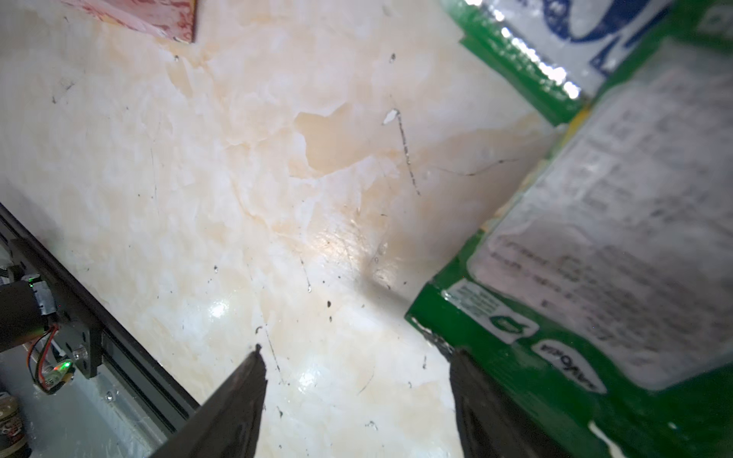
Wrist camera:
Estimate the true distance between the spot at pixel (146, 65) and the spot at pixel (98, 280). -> 206 mm.
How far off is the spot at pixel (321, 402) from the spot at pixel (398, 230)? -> 109 mm.
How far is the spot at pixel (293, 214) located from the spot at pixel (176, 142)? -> 101 mm.
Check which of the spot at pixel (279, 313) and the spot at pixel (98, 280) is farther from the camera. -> The spot at pixel (98, 280).
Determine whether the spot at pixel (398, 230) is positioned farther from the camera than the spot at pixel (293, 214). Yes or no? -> No.
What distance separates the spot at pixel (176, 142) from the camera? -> 170 mm.
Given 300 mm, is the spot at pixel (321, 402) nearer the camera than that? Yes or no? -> Yes.
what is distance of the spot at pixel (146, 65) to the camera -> 171 mm.
